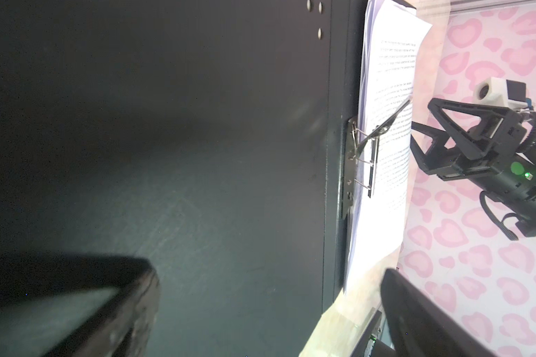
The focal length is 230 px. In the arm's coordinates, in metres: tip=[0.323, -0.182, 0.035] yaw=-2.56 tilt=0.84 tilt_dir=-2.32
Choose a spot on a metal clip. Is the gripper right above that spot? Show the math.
Metal clip: pixel (374, 167)
Where the gripper would land: (211, 241)
Error right in the image ≈ 0.214 m
Error up in the image ≈ -0.020 m (measured parallel to the ground, though from here the point appears above the landing spot)
Image right, in the arm's axes = (cos(yaw), sin(yaw)) = (cos(-2.56), sin(-2.56)) = (-0.836, -0.549)
Image up, in the arm's axes = (-sin(yaw), cos(yaw)) = (0.549, -0.836)
Move = error right · image right + error up · image up = 0.214 · (-0.836, -0.549) + (-0.020) · (0.549, -0.836) = (-0.190, -0.101) m
Goal = tip + move = (0.323, -0.182) + (-0.190, -0.101) = (0.133, -0.283) m
Length of the move = √((-0.190)² + (-0.101)²) = 0.215 m
Lined up (within 0.02 m)? 0.215 ≥ 0.02, so no
